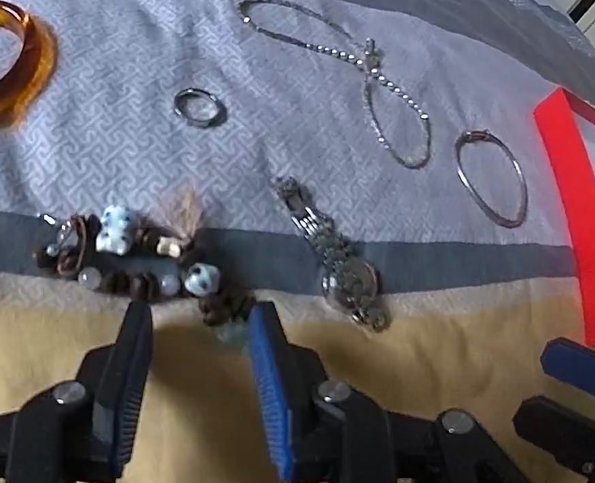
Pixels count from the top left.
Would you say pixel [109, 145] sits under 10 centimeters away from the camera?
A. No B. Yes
A.
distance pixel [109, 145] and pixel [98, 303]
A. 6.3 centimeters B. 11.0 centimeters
A.
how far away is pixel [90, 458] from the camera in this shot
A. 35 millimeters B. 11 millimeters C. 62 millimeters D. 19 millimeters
C.
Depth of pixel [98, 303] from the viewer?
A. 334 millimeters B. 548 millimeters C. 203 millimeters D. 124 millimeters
D.
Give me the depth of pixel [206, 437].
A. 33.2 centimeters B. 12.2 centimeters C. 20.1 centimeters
B.
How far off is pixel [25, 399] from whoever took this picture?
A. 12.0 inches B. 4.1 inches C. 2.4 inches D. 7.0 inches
B.
